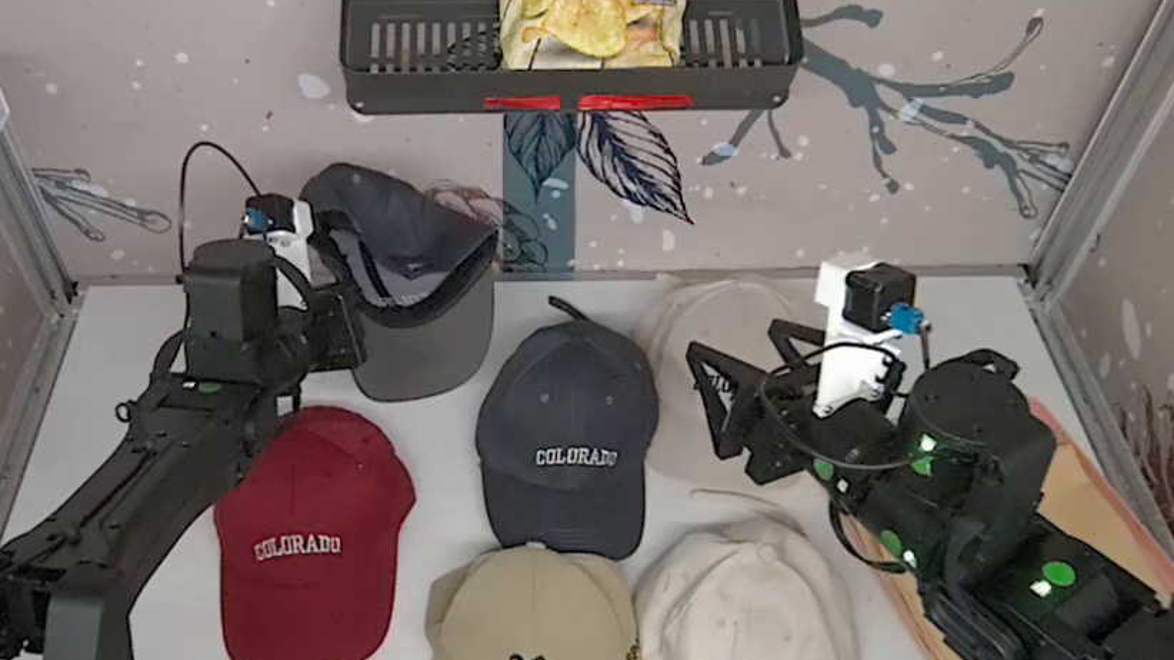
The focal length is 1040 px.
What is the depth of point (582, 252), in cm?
126.0
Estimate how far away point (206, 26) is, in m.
1.052
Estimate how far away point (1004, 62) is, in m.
1.101
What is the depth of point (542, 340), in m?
1.032
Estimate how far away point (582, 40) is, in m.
0.885
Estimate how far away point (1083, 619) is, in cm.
52.1
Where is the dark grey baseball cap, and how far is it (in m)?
(566, 407), 0.963 m
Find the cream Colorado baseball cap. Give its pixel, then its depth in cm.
(750, 649), 86.7 cm
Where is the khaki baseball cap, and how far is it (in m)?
(533, 649), 0.855 m
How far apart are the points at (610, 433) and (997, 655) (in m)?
0.483
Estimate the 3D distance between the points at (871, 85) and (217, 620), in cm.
86.8
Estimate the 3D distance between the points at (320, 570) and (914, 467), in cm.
57.5
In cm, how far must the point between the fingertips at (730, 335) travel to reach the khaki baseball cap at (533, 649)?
32.0
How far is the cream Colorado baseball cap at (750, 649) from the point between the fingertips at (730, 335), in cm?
30.5
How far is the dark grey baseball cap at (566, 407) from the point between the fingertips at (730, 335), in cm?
27.5
